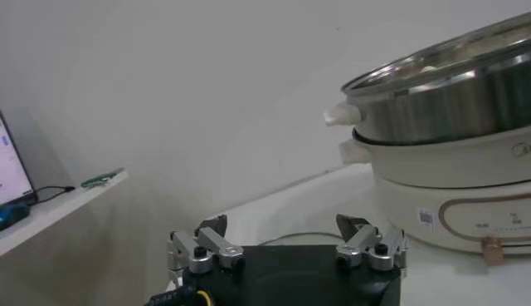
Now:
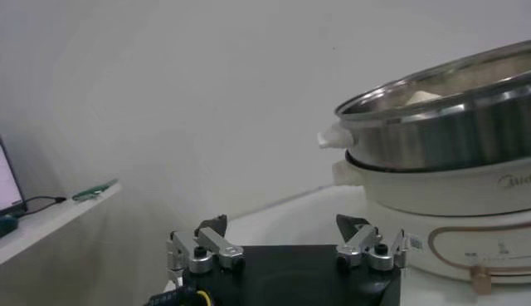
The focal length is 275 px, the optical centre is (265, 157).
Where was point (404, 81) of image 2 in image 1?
[412, 58]
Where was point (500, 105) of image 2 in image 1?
[512, 69]
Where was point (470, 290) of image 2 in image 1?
[481, 262]
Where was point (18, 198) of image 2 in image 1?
[28, 188]
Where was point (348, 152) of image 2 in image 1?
[355, 130]
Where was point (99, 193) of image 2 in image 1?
[107, 180]
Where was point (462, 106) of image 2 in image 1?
[472, 73]
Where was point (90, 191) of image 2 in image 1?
[99, 178]
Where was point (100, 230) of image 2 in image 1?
[110, 219]
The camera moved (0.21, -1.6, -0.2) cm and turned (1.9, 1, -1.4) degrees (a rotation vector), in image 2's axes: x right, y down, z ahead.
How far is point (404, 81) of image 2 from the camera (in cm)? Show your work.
In image 1: (412, 58)
Lens distortion: small
Without the rotation = (412, 58) rotated by (-1.9, -1, 1.4) degrees = (407, 73)
Parallax in y = 73 - 81 = -8 px, too small to triangulate
Depth ≈ 48.6 cm
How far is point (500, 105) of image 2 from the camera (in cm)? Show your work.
In image 1: (512, 69)
Lens distortion: small
Without the rotation = (512, 69) rotated by (-1.9, -1, 1.4) degrees = (503, 86)
Parallax in y = 86 - 105 = -19 px
Pixels from centre = 86 - 157 = -71 px
Depth = (focal length · move down - pixels from centre · move ahead) / parallax = (275 · (-1.6) - (-71) · (-0.2)) / (-19) = (-440 - 14.2) / (-19) = -454.2 / (-19) = 23.9 cm
